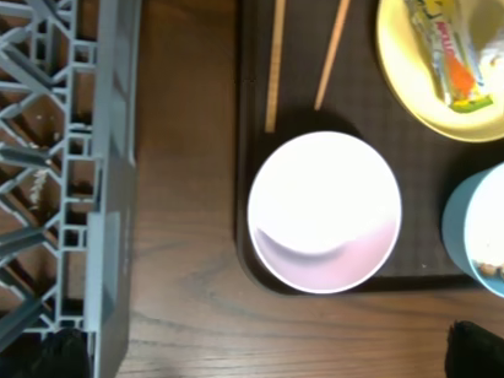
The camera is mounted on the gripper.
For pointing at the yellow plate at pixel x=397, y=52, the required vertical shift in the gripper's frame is up.
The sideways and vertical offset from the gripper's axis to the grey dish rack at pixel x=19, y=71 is 143 millimeters to the left and 41 millimeters up.
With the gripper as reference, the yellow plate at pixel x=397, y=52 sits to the right.
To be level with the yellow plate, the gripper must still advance 302 millimeters.
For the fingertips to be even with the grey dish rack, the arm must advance 174 millimeters.
